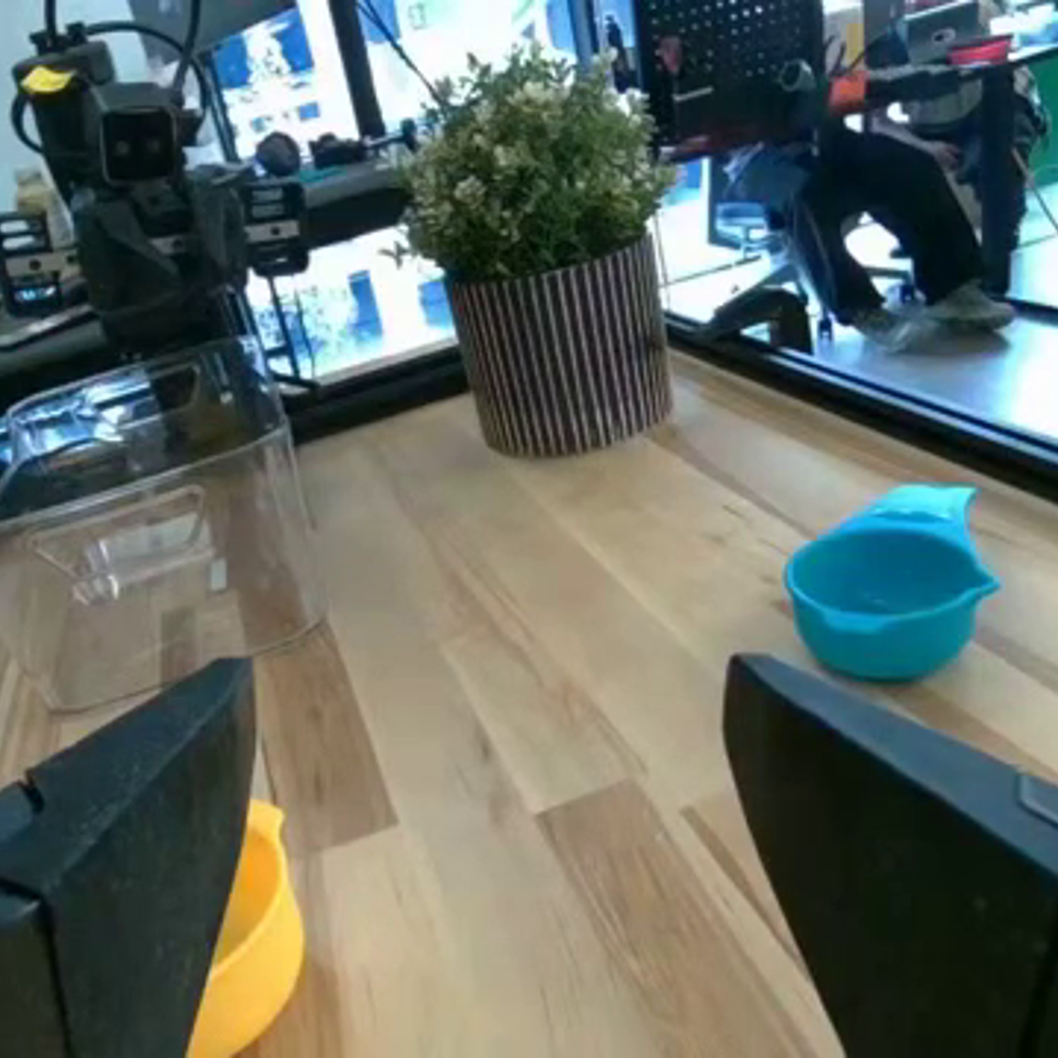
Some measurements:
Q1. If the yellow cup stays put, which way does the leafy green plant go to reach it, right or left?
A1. left

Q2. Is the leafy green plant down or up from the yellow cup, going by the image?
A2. up

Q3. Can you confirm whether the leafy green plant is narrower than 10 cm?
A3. no

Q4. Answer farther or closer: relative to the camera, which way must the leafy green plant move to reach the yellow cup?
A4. closer

